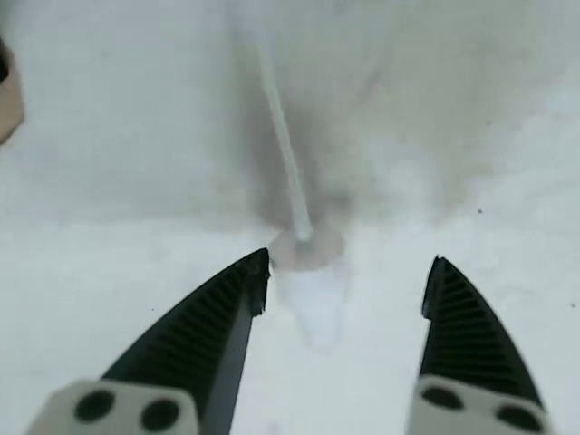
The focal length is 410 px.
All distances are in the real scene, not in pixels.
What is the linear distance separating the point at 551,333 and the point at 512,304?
27 millimetres

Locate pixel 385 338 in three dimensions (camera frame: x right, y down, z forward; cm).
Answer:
(3.9, 5.6, 18.8)

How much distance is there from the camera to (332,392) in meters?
0.204

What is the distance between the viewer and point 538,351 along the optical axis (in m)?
0.192

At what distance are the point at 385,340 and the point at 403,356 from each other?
0.014 meters

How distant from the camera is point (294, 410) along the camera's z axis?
0.211 meters

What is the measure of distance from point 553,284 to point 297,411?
0.445 ft

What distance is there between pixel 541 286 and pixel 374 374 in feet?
0.278

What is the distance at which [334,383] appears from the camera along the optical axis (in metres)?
0.201

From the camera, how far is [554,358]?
0.194 m

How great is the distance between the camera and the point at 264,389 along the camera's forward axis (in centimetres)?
20.8

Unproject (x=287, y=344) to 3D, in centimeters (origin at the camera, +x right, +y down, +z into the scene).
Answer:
(-0.6, 6.0, 19.3)

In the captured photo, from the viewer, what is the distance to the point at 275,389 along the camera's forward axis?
0.206m

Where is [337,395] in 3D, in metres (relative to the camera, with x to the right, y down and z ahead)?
(0.019, 0.088, 0.204)

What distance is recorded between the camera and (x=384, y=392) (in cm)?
20.4

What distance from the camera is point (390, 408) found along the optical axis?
20.9 cm
